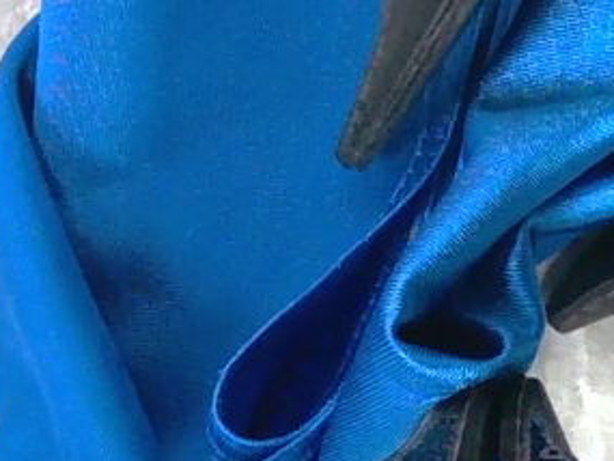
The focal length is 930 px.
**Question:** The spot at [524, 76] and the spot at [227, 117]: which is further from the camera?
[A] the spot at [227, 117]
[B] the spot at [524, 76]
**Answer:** A

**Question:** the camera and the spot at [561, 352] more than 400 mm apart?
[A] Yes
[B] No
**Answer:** B

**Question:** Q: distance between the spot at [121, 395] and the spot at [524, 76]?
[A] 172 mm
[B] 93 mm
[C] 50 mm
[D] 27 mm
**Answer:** B

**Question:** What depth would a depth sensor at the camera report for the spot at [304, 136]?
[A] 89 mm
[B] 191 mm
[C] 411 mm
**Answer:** B

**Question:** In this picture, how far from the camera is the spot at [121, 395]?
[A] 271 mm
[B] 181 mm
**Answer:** B

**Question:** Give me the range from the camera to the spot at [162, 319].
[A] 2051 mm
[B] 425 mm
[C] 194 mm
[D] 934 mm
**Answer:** C

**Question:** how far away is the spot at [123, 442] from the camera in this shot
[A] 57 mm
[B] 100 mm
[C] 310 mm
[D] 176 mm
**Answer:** D

